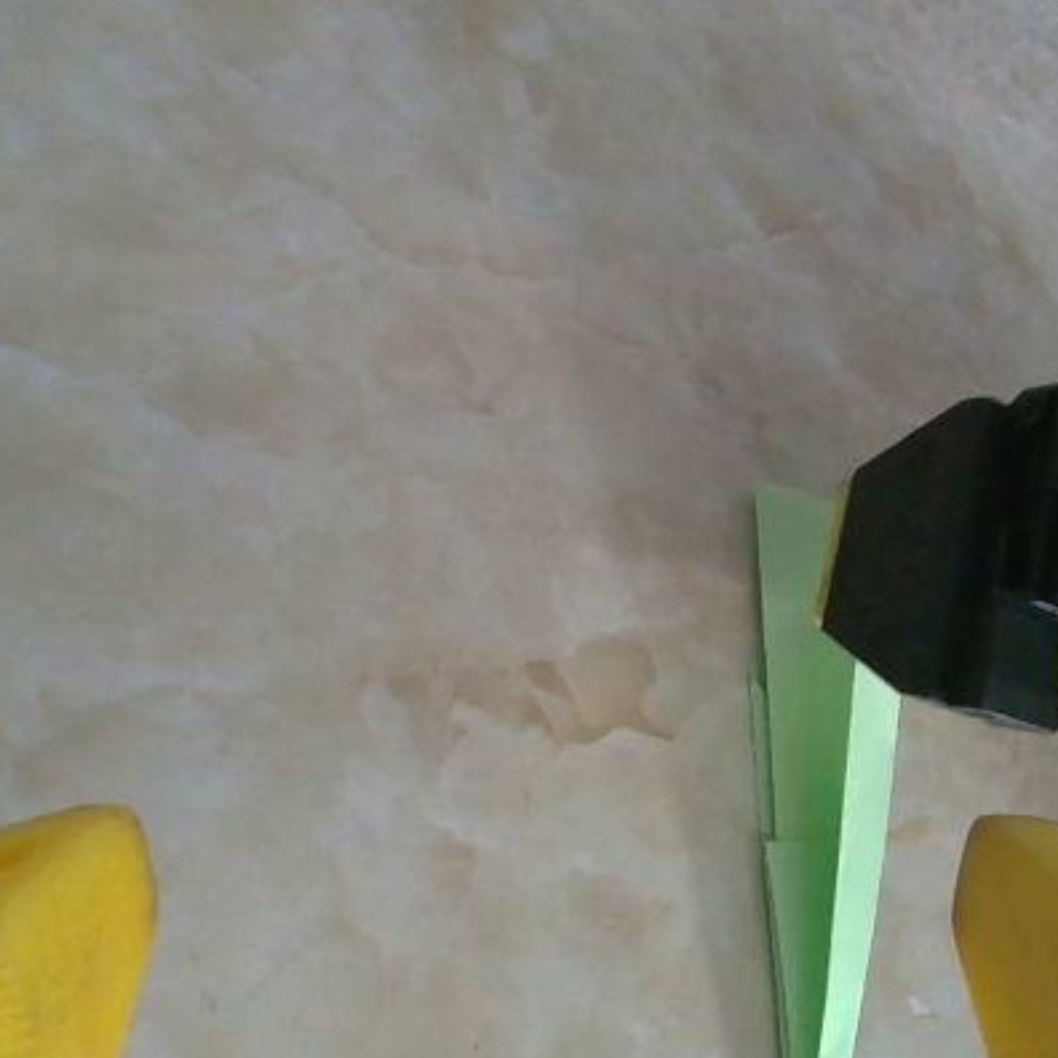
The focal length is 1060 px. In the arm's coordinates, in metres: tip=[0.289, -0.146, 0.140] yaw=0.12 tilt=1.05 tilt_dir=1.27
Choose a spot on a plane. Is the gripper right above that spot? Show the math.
Plane: pixel (818, 821)
Going straight down, the gripper lands at: (146, 927)
Gap right in the image ≈ 0.171 m
Gap up in the image ≈ 0.033 m
Image right, in the arm's axes = (cos(yaw), sin(yaw)) = (cos(0.12), sin(0.12)) = (0.993, 0.120)
Image up, in the arm's axes = (-sin(yaw), cos(yaw)) = (-0.120, 0.993)
Move = gap right × image right + gap up × image up = 0.171 × (0.993, 0.120) + 0.033 × (-0.120, 0.993) = (0.166, 0.053) m
Target = tip + move = (0.289, -0.146) + (0.166, 0.053) = (0.455, -0.093) m
Distance to move = √(0.166² + 0.053²) = 0.174 m
Lined up (within 0.02 m)? 0.174 ≥ 0.02, so no
